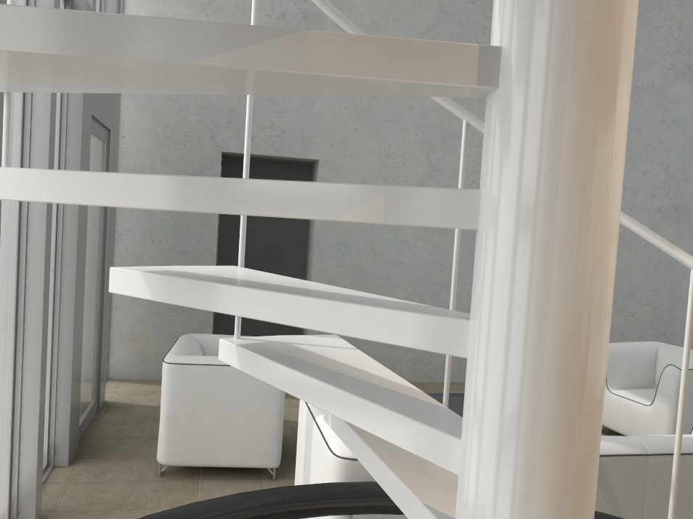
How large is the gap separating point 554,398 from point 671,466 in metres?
2.14

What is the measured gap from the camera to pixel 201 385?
362cm

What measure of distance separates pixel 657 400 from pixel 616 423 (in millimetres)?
439

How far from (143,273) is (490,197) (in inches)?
33.1

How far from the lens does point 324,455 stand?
97.5 inches

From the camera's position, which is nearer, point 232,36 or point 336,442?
point 232,36

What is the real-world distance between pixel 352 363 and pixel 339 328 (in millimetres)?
437

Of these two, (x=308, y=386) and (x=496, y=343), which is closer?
(x=496, y=343)

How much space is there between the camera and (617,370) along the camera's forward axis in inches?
195

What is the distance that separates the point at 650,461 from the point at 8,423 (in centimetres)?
280

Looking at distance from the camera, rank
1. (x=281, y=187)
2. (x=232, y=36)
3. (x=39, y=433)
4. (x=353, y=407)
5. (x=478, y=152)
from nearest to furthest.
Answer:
(x=232, y=36)
(x=281, y=187)
(x=353, y=407)
(x=39, y=433)
(x=478, y=152)

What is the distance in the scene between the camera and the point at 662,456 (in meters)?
2.59

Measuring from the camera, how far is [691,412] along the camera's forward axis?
4.39m

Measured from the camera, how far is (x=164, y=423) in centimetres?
362

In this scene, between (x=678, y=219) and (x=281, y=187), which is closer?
(x=281, y=187)

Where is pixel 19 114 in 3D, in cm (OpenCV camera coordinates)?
(-146, -65, 286)

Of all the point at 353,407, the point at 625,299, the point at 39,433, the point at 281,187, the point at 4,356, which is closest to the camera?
the point at 281,187

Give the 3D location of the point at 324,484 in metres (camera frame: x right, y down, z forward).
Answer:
(-0.07, 0.72, 2.04)

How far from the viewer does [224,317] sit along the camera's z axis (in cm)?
623

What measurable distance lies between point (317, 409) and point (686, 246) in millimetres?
5585

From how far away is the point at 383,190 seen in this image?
977mm

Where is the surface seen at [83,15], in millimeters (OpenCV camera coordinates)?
(-351, -327, 852)

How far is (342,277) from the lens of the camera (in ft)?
20.0
